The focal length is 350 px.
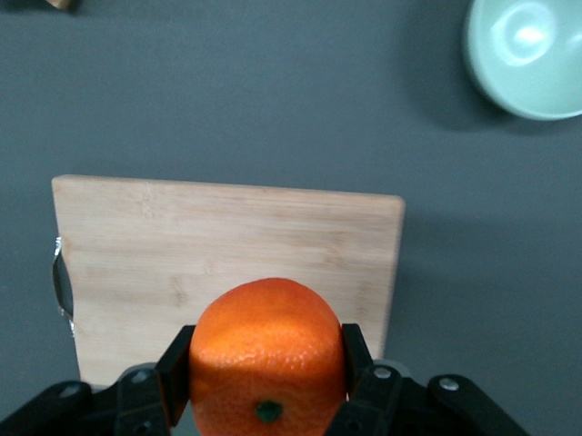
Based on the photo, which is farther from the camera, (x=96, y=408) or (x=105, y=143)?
(x=105, y=143)

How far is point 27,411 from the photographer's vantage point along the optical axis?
0.10m

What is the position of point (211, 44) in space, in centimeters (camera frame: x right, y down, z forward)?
(-7.1, -15.3, 30.3)

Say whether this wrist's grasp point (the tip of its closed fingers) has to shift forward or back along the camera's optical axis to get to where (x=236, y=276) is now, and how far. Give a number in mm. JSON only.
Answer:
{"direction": "forward", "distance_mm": 185}

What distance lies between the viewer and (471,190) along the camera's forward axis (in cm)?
33.2

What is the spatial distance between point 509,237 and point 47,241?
46.6 centimetres

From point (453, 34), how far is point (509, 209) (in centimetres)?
16.9

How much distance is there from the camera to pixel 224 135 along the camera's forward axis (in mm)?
325

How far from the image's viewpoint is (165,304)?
36.3 cm

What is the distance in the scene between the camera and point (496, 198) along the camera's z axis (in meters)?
0.33

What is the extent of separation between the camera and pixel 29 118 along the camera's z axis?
32.6 centimetres

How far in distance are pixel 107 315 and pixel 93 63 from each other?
9.78 inches

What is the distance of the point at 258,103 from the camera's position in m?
0.32

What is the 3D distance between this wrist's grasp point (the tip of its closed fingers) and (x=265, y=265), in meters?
0.18

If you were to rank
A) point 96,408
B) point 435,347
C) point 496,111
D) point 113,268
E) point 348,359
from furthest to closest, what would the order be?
point 435,347
point 113,268
point 496,111
point 348,359
point 96,408

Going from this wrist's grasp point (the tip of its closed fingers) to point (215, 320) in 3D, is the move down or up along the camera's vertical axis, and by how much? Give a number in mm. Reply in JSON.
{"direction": "up", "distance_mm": 25}

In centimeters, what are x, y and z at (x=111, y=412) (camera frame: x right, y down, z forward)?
(-5.3, 5.6, 10.2)

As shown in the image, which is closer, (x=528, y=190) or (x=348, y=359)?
(x=348, y=359)

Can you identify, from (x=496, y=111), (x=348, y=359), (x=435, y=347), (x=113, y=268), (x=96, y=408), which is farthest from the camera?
(x=435, y=347)

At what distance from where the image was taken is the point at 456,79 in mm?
305

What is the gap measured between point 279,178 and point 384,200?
0.10m

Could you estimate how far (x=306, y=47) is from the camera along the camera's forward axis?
30.2 cm

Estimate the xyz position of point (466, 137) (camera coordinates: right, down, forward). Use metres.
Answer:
(0.157, -0.077, 0.318)

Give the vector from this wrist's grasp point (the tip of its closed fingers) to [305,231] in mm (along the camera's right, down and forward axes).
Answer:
(21, -53, 169)

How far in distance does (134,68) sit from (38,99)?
0.10 meters

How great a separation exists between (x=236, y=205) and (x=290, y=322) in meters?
0.21

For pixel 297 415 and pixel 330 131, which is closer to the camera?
pixel 297 415
